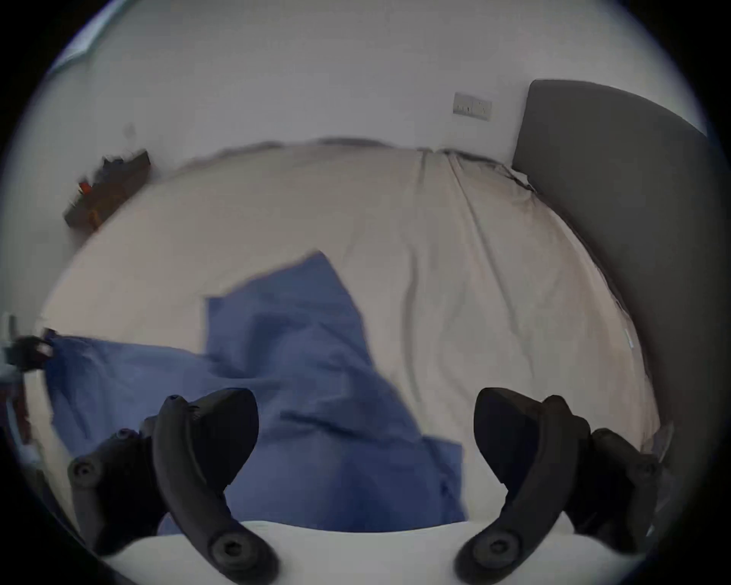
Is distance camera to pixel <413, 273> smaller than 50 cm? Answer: yes
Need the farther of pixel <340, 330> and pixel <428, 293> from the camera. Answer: pixel <428, 293>
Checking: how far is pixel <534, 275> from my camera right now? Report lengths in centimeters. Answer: 27.2
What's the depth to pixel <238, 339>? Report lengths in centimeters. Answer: 19.5
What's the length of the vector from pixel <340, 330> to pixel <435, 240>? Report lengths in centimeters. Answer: 20.4
